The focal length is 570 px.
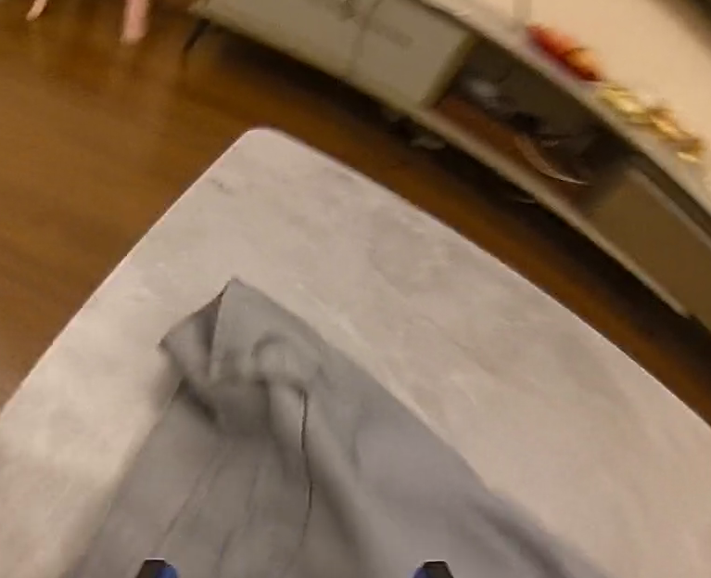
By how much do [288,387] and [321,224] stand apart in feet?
0.689

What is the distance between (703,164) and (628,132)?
1.462 feet

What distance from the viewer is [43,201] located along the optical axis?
988 millimetres

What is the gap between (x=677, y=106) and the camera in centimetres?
152.9

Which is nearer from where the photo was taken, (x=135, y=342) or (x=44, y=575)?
(x=44, y=575)

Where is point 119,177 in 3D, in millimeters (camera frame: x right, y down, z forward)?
(-473, -248, 1112)

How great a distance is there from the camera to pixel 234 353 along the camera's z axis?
266 mm

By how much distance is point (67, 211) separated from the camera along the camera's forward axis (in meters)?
0.998

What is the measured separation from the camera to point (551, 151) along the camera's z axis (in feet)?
5.115

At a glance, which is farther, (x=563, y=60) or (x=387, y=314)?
(x=563, y=60)

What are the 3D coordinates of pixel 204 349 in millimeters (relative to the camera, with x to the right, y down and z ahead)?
(-72, 28, 269)

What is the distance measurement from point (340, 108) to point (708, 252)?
111.9 cm

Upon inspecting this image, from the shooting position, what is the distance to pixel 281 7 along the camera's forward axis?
4.402ft

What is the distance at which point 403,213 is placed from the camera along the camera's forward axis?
0.505 metres

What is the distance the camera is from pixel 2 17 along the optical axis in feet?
4.559

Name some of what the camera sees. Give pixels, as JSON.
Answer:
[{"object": "grey cloth garment", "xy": [298, 517]}]

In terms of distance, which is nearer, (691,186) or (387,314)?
(387,314)

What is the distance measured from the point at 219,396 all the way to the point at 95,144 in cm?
108.3
